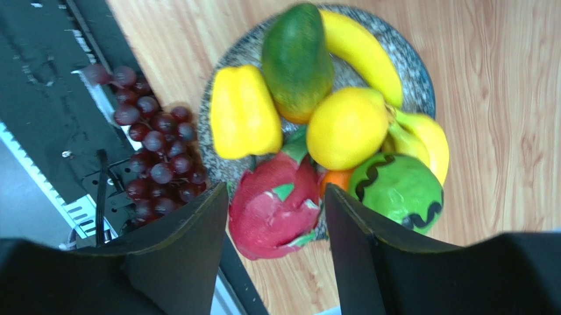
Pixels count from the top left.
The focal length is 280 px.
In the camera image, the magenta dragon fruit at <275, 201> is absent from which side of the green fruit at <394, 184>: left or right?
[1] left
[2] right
[2] right
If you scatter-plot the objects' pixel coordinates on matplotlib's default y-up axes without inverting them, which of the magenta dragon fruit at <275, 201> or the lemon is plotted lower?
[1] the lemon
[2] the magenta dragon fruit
[1] the lemon
